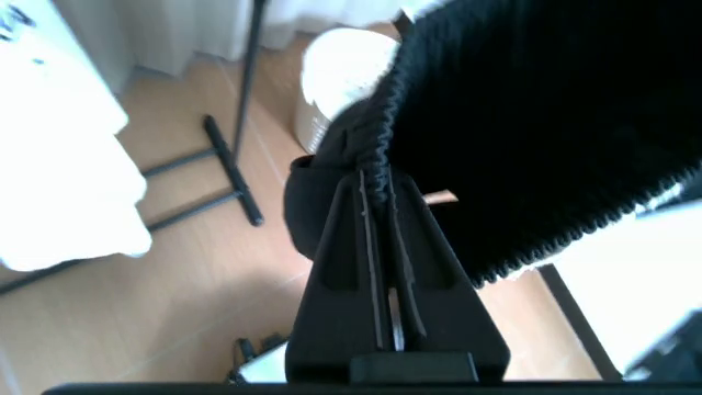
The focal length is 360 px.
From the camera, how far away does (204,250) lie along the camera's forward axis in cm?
110.7

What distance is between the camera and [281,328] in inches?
43.36

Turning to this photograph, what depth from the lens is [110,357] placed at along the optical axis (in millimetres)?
946

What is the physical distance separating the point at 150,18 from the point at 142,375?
981 millimetres

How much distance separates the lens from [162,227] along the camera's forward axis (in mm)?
1091

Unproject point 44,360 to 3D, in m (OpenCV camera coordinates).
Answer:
(-0.780, 0.421, 0.904)

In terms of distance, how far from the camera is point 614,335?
1412 millimetres

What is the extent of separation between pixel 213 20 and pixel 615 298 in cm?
174.0

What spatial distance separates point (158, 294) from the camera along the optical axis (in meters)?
1.029

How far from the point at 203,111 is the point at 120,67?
26.9 centimetres

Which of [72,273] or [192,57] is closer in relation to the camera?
[72,273]

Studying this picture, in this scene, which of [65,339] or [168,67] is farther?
[168,67]

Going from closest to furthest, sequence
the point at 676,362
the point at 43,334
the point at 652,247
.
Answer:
the point at 676,362 < the point at 43,334 < the point at 652,247

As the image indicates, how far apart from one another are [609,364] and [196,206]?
5.679ft

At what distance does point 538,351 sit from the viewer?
1432mm

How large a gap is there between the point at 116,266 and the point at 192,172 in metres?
0.351

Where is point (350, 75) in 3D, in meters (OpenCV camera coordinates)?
(0.008, -0.458, 1.343)

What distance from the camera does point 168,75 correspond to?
1.236 meters

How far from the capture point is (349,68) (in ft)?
4.304

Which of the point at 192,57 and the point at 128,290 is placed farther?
the point at 192,57

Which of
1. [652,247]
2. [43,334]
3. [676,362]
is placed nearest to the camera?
[676,362]

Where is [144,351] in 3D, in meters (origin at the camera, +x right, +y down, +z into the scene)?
(-0.564, 0.429, 0.974)

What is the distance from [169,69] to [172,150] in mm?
274
